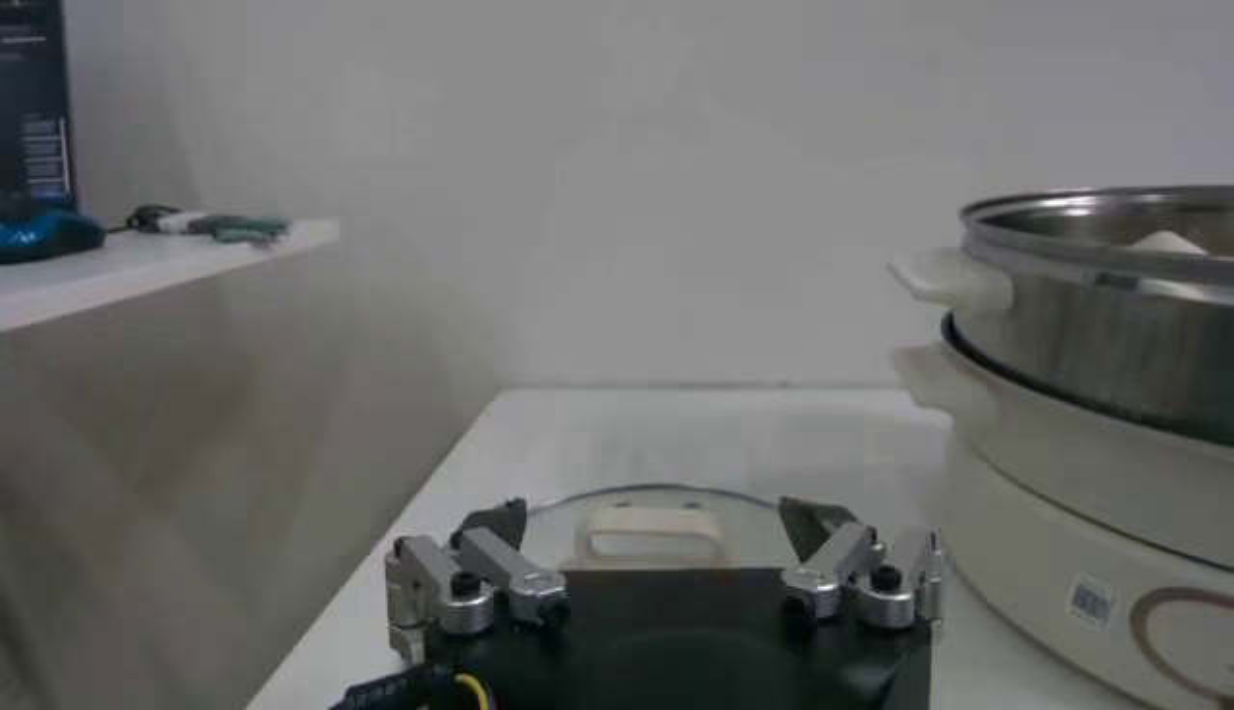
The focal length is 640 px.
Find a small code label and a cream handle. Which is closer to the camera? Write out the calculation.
Small code label: at (1090, 597), depth ≈ 29.8 cm
Cream handle: at (945, 276), depth ≈ 33.5 cm
Comparison: 29.8 < 33.5
Closer: small code label
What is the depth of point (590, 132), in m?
0.634
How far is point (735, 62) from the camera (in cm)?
59.7
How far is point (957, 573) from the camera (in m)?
0.397
